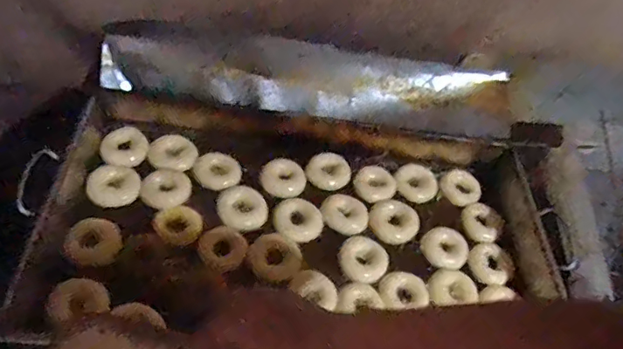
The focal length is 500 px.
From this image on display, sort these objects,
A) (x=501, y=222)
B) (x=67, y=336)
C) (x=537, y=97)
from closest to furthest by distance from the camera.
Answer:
(x=67, y=336), (x=501, y=222), (x=537, y=97)

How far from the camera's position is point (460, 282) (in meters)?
0.890

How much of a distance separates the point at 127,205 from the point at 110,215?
0.115 ft

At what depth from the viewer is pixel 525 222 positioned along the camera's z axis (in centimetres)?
95.0

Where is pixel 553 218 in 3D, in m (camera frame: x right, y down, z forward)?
(0.445, 0.081, 0.914)

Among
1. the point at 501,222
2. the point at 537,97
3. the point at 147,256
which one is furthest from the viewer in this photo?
the point at 537,97

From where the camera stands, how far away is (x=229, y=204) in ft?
2.947

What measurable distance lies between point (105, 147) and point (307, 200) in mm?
394

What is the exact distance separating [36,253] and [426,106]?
0.778m

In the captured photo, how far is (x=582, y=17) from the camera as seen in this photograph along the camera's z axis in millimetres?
906

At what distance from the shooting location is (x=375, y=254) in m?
0.900

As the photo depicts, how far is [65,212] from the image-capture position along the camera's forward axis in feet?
2.585

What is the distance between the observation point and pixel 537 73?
107.6 centimetres

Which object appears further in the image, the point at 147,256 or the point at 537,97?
the point at 537,97

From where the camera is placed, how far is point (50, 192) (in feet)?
2.542

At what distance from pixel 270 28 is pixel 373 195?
1.310 ft

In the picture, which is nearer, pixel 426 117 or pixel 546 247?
pixel 546 247

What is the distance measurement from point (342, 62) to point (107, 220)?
54.9cm

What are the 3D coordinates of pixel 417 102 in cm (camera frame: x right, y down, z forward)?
(22.6, -15.4, 106.3)

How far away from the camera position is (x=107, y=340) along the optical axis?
0.637 meters

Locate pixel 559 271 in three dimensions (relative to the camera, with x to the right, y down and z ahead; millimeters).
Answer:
(431, 169, 865)

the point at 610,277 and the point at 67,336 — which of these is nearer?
the point at 67,336

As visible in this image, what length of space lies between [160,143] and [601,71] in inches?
36.23
